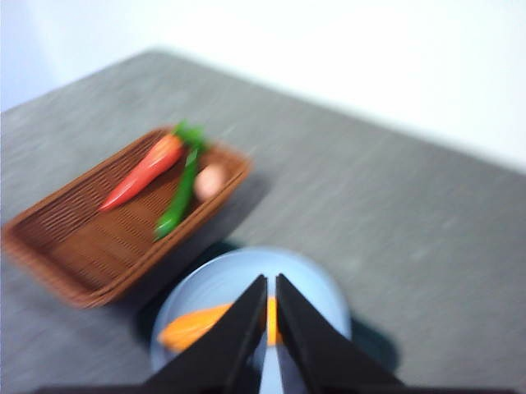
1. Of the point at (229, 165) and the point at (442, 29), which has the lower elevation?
The point at (229, 165) is lower.
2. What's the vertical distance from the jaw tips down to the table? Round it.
I'd estimate 0.29 m.
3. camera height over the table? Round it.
The camera is at 0.40 m.
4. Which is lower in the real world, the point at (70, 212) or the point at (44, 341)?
The point at (44, 341) is lower.
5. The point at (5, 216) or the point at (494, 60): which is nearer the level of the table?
It's the point at (5, 216).
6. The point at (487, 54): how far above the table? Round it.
Its height is 0.17 m.
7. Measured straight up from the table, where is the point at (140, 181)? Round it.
It's 0.04 m up.
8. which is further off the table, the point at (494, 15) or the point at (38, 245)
The point at (494, 15) is higher.
